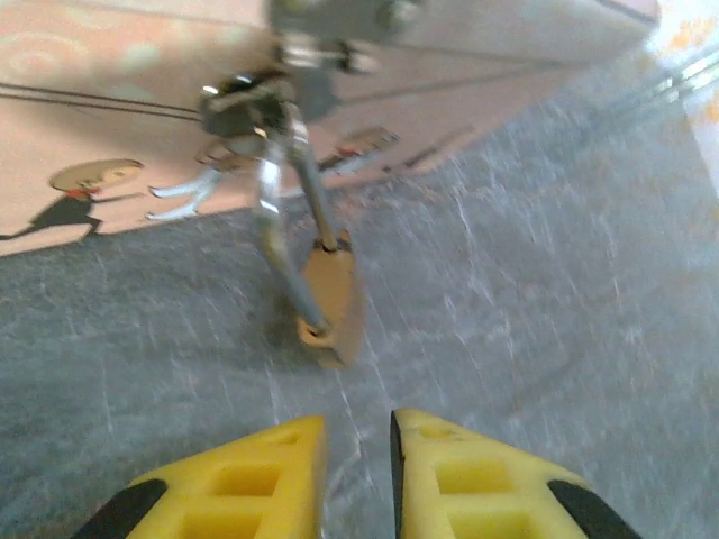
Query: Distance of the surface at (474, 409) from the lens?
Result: 15.5cm
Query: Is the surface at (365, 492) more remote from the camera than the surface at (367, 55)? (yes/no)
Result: yes
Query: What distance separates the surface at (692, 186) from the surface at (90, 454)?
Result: 57.1cm
